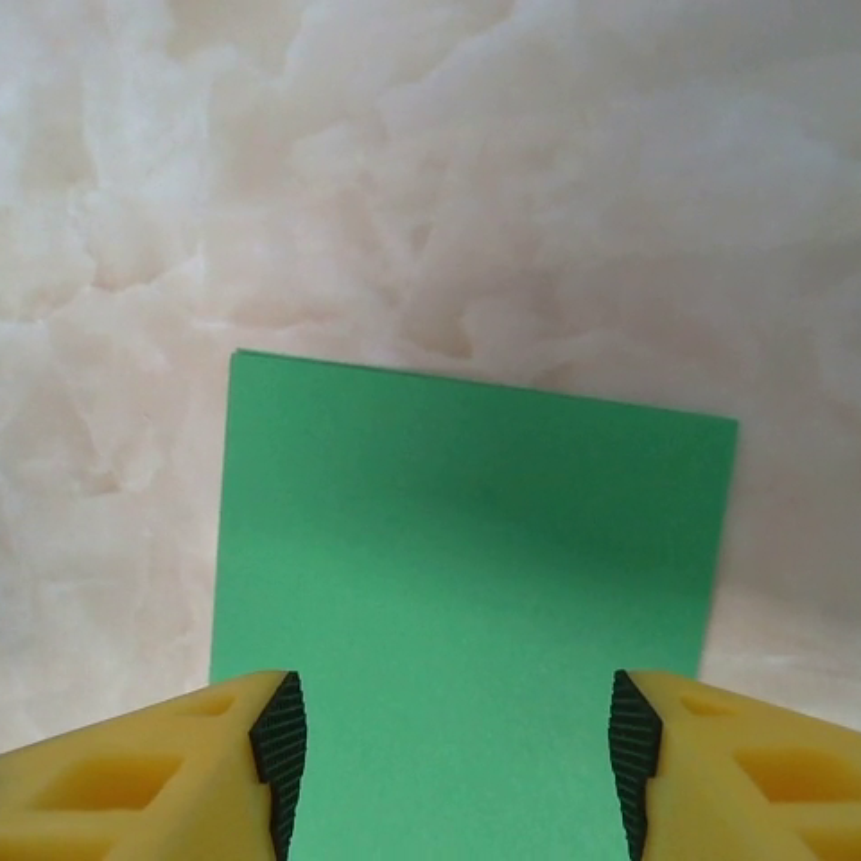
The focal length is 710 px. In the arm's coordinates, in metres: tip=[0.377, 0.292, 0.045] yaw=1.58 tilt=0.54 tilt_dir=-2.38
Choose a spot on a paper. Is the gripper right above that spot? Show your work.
Paper: pixel (472, 555)
Spot straight below the gripper: (529, 627)
Error right in the picture ≈ -0.011 m
Error up in the picture ≈ 0.012 m
Picture right, in the arm's axes = (cos(yaw), sin(yaw)) = (cos(1.58), sin(1.58)) = (-0.009, 1.000)
Picture up, in the arm's axes = (-sin(yaw), cos(yaw)) = (-1.000, -0.009)
Move = error right × picture right + error up × picture up = -0.011 × (-0.009, 1.000) + 0.012 × (-1.000, -0.009) = (-0.012, -0.011) m
New position = tip + move = (0.377, 0.292) + (-0.012, -0.011) = (0.365, 0.281) m
Distance to move = √((-0.012)² + (-0.011)²) = 0.016 m
Lined up (within 0.02 m)? 0.016 < 0.02, so yes
